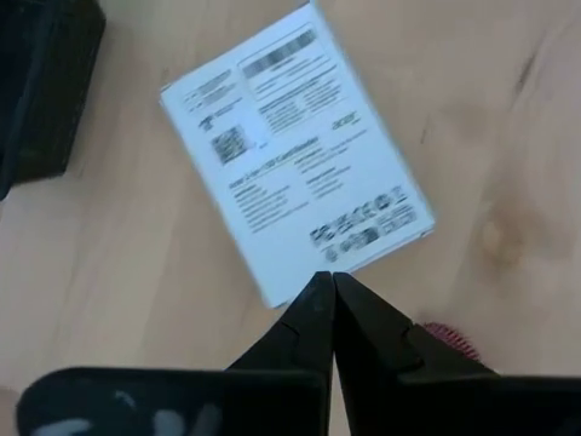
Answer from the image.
Is the surface at <149, 252> less than 400 millimeters out from the lens?

yes

Find the depth of the surface at <257, 281>.

171 millimeters

Tell me the distance from the viewpoint to the surface at <264, 191>.

172 millimeters

Determine the distance from the surface at <458, 304> to the surface at <268, 344>.

143 millimeters

From where the camera is, is the surface at <458, 304> the more distant one compared to the surface at <268, 344>?

yes

How far off is the surface at <368, 184> from whoever took this picture?

170 millimeters

